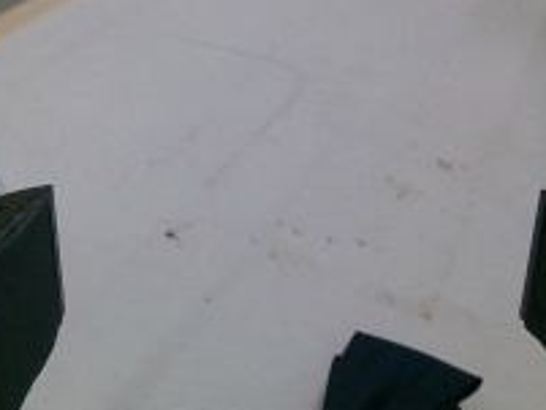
Which of the spot at pixel (x=126, y=191) or the spot at pixel (x=330, y=373) is the shorter distance from the camera?
the spot at pixel (x=330, y=373)

what is distance between the spot at pixel (x=210, y=123) and the spot at pixel (x=126, y=191)
Report lengths in inches.
2.8 inches

Next, the distance between the spot at pixel (x=153, y=232) and the spot at pixel (x=330, y=373). Report lengths in inches.
4.4 inches

Which one is more distant from the lens: the spot at pixel (x=153, y=232) or the spot at pixel (x=474, y=66)?
the spot at pixel (x=474, y=66)

Judging from the image, how far is the spot at pixel (x=509, y=63) from the spot at pixel (x=381, y=156)? Report lengths in inches.
5.3 inches

Which has more distance from the camera: the spot at pixel (x=381, y=156) or the spot at pixel (x=509, y=63)?
the spot at pixel (x=509, y=63)

The spot at pixel (x=210, y=123) — depth? Report lengths in inches.
13.7 inches

